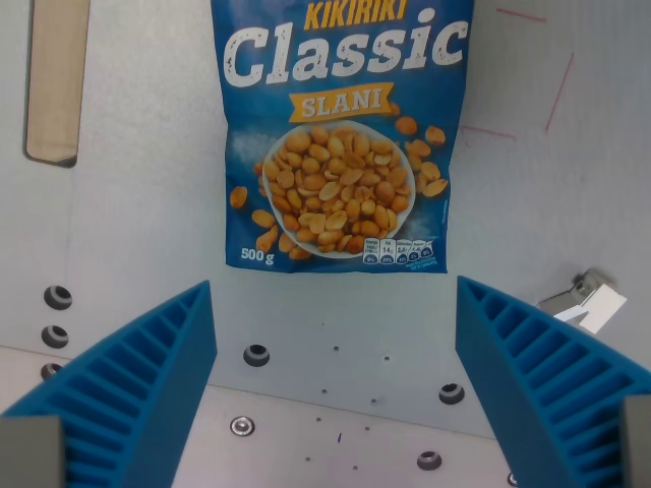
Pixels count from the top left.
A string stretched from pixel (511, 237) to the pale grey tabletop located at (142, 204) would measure 23.3 cm.
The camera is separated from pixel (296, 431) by 45.3 cm.
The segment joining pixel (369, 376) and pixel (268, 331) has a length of 7.9 cm.
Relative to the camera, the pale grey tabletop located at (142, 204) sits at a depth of 38.5 cm.
